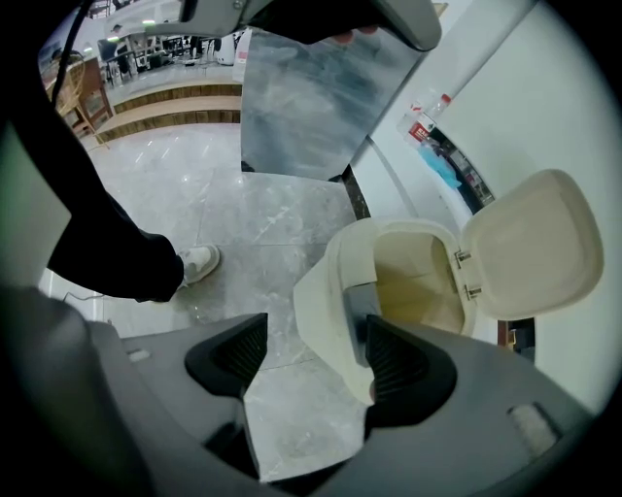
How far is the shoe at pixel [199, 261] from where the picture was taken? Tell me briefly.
I'd estimate 356 millimeters.
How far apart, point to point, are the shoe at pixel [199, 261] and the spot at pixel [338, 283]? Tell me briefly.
About 419 millimeters, straight-line.
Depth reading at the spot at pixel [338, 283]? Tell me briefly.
Depth: 112 millimeters.
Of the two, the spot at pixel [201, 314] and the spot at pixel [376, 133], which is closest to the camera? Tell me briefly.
The spot at pixel [201, 314].
